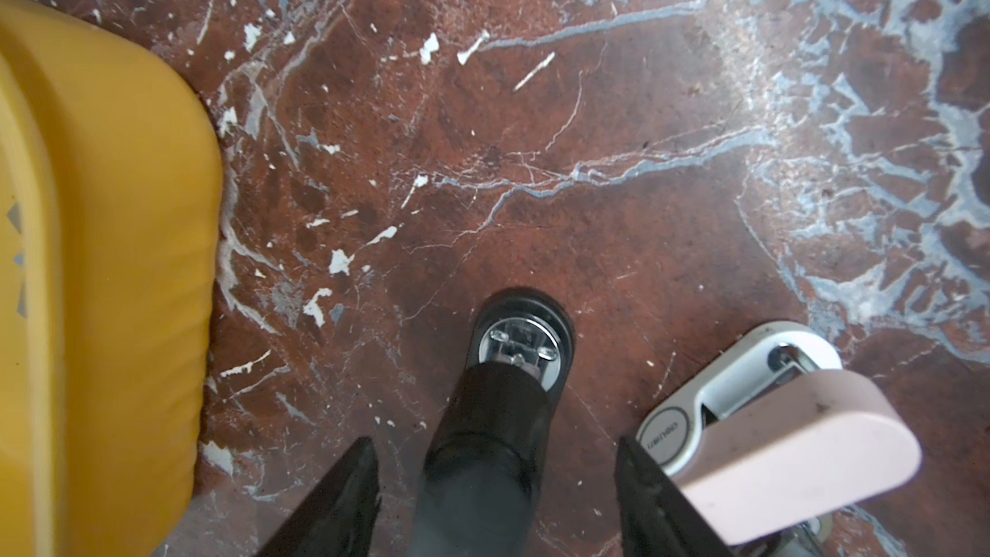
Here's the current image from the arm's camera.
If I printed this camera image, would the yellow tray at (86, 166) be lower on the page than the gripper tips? no
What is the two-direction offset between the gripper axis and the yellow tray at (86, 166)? left by 10.3cm; up by 6.0cm
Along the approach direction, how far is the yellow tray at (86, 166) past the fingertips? 3.5cm
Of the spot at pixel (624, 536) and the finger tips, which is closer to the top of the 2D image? the finger tips
